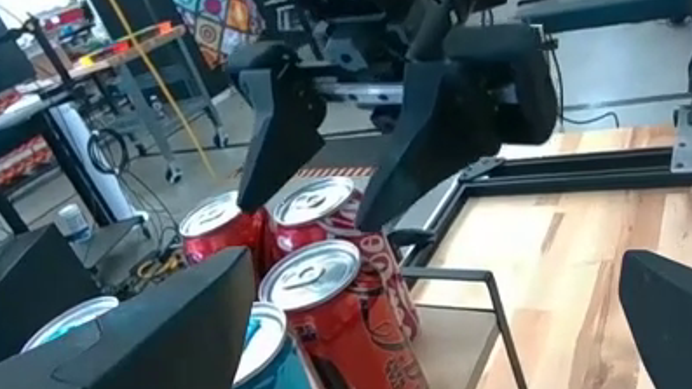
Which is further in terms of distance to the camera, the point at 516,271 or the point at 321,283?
the point at 516,271

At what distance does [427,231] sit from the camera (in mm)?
762

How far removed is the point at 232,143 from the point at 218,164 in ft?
1.328

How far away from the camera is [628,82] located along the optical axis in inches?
120.64

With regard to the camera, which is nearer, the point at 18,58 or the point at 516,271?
the point at 516,271

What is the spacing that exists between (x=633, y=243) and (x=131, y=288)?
283.3 centimetres

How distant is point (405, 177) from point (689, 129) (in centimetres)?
65.0

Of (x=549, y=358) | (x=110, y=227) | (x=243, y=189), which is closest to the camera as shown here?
(x=243, y=189)

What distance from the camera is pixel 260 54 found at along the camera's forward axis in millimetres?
318

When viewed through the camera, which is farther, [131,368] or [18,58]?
[18,58]

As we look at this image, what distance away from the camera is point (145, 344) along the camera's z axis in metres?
0.070

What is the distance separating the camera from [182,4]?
5.576m

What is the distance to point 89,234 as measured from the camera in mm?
3583

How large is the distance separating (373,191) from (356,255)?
57 millimetres

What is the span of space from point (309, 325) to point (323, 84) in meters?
0.134

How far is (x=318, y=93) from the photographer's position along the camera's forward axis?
328 millimetres

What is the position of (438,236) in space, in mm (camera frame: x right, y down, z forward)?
(127, 57, 767)

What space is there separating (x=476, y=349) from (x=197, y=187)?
148.43 inches

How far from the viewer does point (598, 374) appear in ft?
1.608

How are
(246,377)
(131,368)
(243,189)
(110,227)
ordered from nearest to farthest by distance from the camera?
(131,368)
(246,377)
(243,189)
(110,227)

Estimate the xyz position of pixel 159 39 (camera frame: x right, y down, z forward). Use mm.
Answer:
(-1371, -1149, 4235)

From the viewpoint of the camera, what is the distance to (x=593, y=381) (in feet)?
1.593

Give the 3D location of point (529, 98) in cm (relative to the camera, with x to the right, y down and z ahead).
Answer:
(8.1, -4.2, 24.3)
